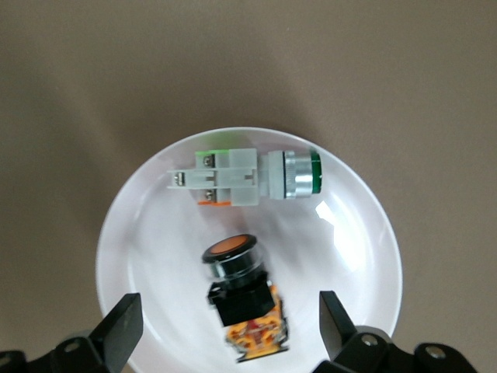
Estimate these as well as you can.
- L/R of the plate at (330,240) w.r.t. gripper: right
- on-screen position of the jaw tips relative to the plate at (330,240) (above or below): below
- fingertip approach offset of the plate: 2.4 centimeters
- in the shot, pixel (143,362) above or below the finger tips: below
